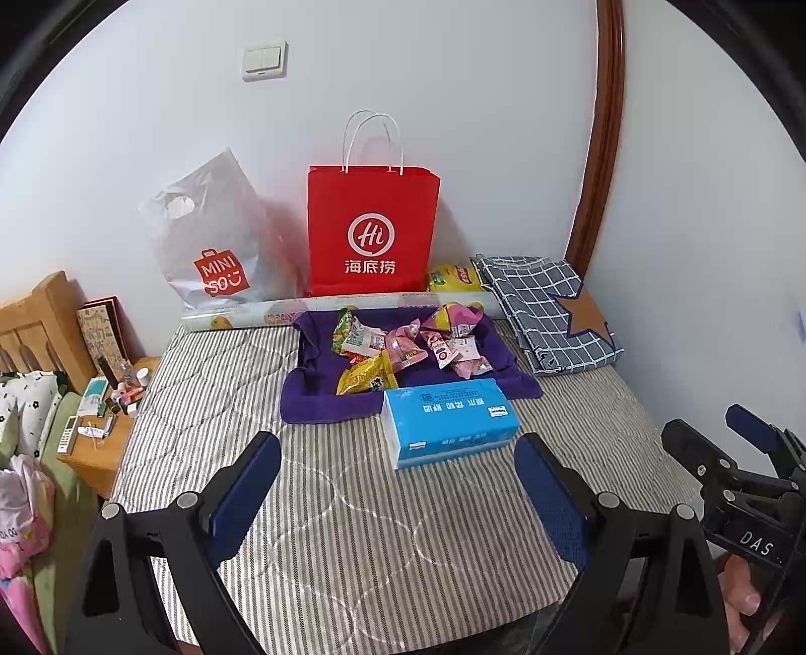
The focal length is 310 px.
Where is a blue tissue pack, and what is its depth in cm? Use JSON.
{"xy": [449, 423], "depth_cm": 34.2}
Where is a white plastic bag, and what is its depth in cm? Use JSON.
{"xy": [212, 237], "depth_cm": 42.0}
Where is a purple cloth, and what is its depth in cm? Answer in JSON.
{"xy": [313, 398], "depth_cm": 37.8}
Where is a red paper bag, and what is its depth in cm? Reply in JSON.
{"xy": [373, 232], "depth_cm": 52.6}
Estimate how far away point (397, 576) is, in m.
0.25
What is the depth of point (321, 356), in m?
0.49
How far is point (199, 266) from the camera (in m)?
0.46
